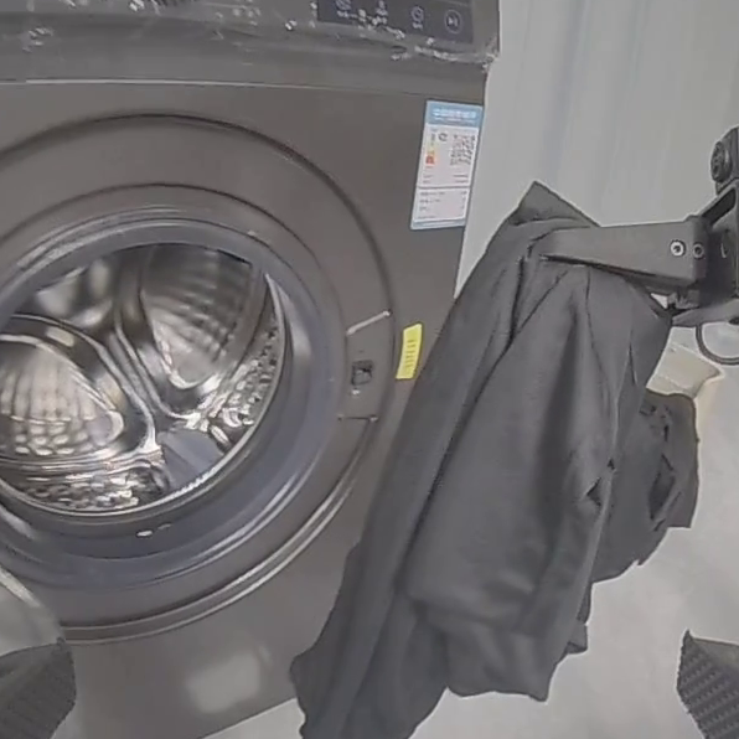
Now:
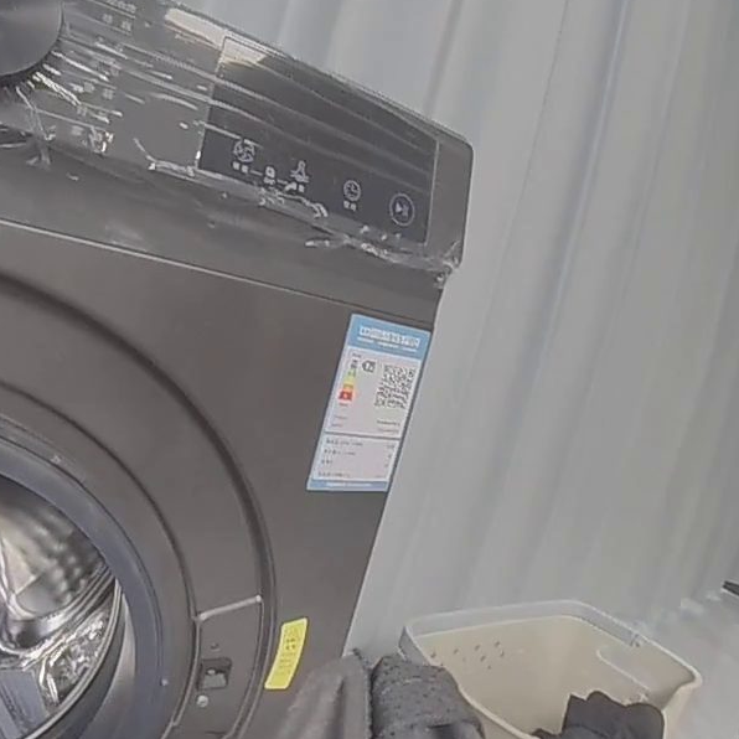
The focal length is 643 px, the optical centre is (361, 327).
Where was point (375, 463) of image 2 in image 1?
[454, 205]
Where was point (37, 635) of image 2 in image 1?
[198, 397]
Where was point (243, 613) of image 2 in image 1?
[377, 324]
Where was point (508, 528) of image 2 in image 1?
hidden
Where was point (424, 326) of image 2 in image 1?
[477, 102]
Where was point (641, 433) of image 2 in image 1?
[667, 176]
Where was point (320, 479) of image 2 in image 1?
[419, 222]
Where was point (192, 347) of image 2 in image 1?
[326, 143]
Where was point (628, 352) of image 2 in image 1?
[648, 103]
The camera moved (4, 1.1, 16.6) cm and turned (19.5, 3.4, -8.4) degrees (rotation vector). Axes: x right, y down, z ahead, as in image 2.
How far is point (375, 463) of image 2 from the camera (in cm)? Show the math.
Same point in image 1: (454, 205)
Lens distortion: small
Without the rotation = (454, 205) rotated by (-19.5, -3.4, 8.4) degrees = (415, 437)
Parallax in x = 415 - 375 = 40 px
Pixels from centre = 415 - 361 = 54 px
Depth = (focal length · move right - pixels from centre · move ahead) / parallax = (643 · 4 - 54 · 16.6) / 40 = (2572 - 896.4) / 40 = 1675.6 / 40 = 41.9 cm
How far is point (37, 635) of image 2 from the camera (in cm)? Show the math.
Same point in image 1: (198, 397)
Lens distortion: too large to triangulate
Depth by eye ≈ 59.9 cm
